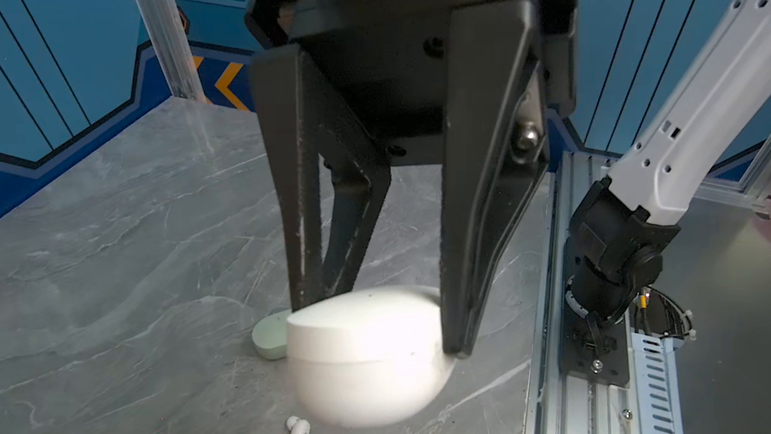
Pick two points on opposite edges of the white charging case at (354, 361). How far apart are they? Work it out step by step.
Actual size ≈ 3.6 cm
Edge pixels: (292, 377), (441, 340)
Size in pixels = √((441 - 292)² + (377 - 340)²) = 154 px
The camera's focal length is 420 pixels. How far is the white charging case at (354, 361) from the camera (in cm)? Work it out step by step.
Depth = focal length × actual size / size in pixels = 420 × 3.6 / 154 = 9.8 cm
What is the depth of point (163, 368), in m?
0.426
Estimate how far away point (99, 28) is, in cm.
66.6
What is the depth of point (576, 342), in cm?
46.3
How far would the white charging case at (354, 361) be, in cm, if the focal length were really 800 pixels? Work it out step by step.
Depth = focal length × actual size / size in pixels = 800 × 3.6 / 154 = 18.7 cm
